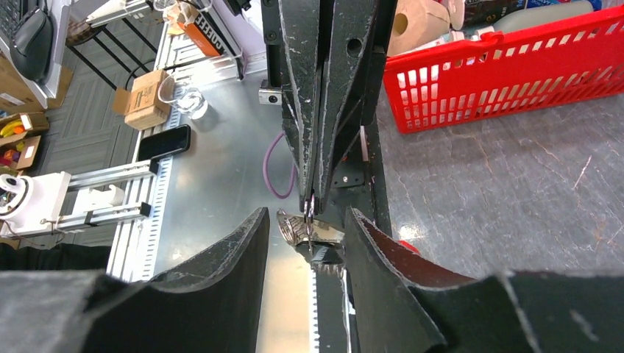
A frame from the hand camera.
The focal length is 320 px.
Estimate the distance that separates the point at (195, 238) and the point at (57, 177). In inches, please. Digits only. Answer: 17.3
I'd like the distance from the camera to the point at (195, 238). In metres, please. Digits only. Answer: 0.664
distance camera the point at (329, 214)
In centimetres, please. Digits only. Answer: 60.2
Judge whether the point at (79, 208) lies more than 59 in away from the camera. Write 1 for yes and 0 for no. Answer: 0
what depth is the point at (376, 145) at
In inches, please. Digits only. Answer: 25.0
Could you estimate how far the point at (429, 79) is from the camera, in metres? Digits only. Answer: 0.456
